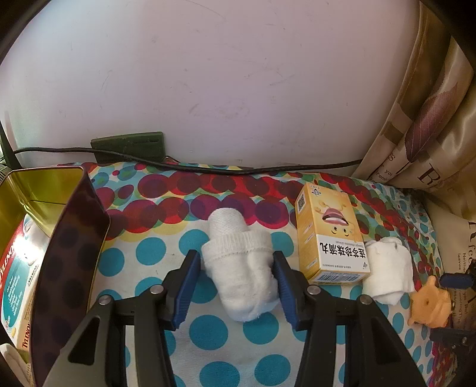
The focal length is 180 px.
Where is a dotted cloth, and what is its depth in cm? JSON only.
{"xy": [148, 250], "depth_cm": 12.2}
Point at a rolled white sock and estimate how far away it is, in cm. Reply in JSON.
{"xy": [238, 268], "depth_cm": 9.1}
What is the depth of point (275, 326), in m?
0.100
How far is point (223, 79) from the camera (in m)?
0.143
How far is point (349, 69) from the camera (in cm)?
12.8
